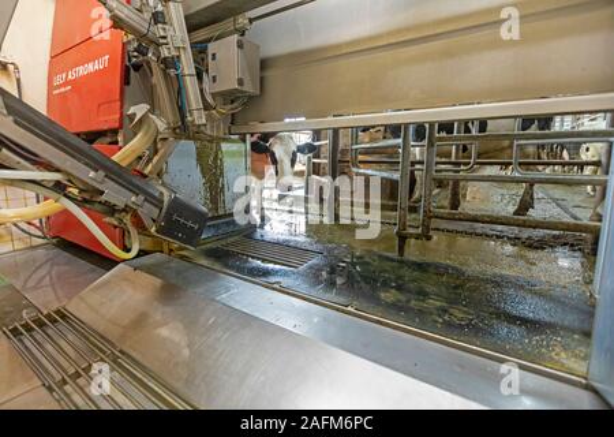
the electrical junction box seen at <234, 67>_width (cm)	25
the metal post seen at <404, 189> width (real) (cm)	6
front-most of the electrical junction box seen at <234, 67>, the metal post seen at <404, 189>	electrical junction box
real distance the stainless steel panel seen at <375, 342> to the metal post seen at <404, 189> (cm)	112
